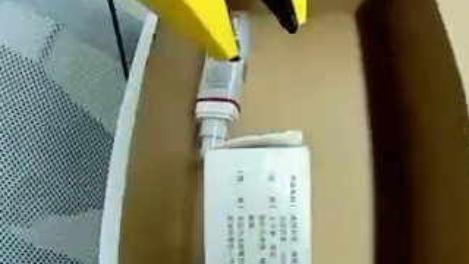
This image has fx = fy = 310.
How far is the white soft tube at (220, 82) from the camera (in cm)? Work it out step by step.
Actual size ≈ 2.9 cm
Edge pixels: (201, 79), (243, 86)
Size in pixels = √((243 − 201)² + (86 − 79)²) = 43 px
Depth = focal length × actual size ÷ size in pixels = 310 × 2.9 ÷ 43 = 20.9 cm
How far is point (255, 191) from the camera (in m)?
0.08
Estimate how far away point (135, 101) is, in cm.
24.5
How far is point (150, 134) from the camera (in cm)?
14.9
